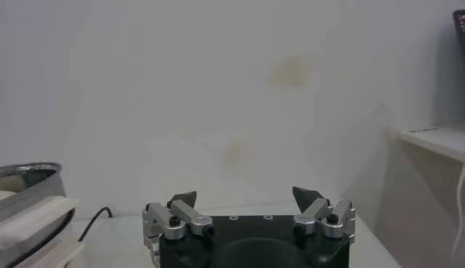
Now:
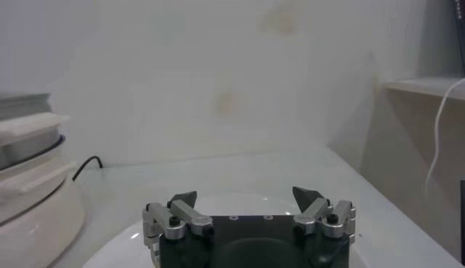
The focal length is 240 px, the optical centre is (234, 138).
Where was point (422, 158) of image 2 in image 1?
[443, 210]
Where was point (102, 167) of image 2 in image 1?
[111, 217]
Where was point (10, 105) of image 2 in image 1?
[22, 196]
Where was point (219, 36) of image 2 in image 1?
[227, 92]
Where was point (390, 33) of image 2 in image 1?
[401, 85]
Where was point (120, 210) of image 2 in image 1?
out of view
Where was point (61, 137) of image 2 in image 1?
[70, 210]
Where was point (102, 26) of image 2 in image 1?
[114, 84]
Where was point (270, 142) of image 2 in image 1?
[280, 193]
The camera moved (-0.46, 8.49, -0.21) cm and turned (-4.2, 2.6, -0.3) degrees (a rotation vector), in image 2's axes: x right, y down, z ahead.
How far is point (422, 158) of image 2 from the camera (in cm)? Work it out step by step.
Same point in image 1: (443, 210)
Lens distortion: small
With the camera's turn undone = (443, 210) rotated by (4.2, -2.6, 0.3) degrees = (421, 190)
Shift in y = 190 - 158 = 32 px
Pixels from centre = 190 - 138 = 52 px
Depth = (focal length * move down - pixels from centre * move ahead) / shift = (240 * 8.49 - 52 * (-0.21)) / 32 = (2037.6 - (-10.92)) / 32 = 2048.52 / 32 = 64.0 cm
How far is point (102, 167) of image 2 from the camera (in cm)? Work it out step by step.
Same point in image 1: (111, 217)
Lens distortion: small
With the camera's turn undone = (111, 217) rotated by (4.2, -2.6, 0.3) degrees = (99, 199)
Shift in y = 199 - 167 = 32 px
Pixels from centre = 199 - 138 = 61 px
Depth = (focal length * move down - pixels from centre * move ahead) / shift = (240 * 8.49 - 61 * (-0.21)) / 32 = (2037.6 - (-12.81)) / 32 = 2050.41 / 32 = 64.1 cm
